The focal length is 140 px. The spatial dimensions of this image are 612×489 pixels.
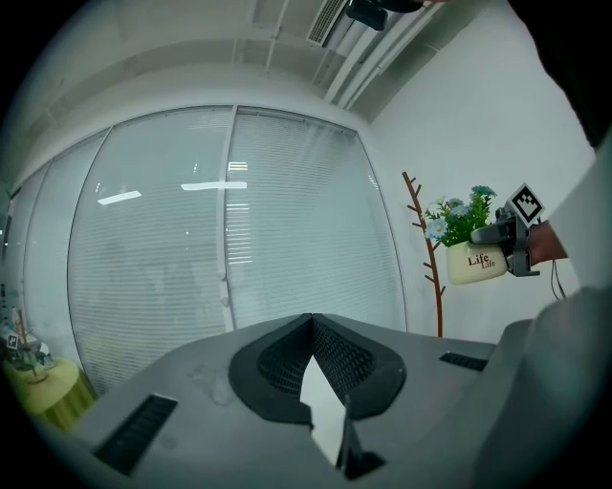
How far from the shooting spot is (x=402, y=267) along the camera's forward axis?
899 mm

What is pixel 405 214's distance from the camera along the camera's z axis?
3.418 ft

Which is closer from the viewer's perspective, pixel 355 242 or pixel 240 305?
pixel 240 305

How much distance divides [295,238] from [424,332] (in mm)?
1256

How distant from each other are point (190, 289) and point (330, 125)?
4.763ft

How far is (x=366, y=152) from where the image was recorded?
1061 millimetres

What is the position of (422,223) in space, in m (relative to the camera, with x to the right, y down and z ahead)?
(0.741, -0.130, 0.788)

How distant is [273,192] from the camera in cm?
70.0

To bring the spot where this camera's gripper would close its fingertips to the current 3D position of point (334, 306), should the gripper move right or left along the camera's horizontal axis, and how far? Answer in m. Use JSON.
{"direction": "right", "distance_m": 0.126}

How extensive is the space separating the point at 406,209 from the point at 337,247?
770 millimetres

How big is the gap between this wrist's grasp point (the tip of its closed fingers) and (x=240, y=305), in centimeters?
55.7

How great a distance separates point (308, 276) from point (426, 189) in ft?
3.56

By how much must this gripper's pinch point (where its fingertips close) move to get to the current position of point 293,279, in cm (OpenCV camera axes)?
(-7.4, 11.2, 53.4)

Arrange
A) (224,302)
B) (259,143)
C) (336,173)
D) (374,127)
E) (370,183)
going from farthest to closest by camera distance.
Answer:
1. (374,127)
2. (370,183)
3. (336,173)
4. (259,143)
5. (224,302)

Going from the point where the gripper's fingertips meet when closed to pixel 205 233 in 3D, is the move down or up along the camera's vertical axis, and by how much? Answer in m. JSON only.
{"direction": "up", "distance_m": 0.094}

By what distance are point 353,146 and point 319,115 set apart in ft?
1.30

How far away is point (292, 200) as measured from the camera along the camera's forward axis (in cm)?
72.9

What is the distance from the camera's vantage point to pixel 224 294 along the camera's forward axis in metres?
0.52

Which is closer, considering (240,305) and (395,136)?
(240,305)

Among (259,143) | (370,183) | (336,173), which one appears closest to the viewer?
(259,143)

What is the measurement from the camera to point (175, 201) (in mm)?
513

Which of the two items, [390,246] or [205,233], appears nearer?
[205,233]

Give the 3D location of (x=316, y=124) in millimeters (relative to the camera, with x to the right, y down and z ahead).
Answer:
(74, -939, 953)

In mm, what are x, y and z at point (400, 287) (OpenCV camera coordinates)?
(644, 307, 884)

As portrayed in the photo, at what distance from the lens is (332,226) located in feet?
2.55

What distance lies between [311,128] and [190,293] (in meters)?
1.26

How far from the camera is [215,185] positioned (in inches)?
23.48
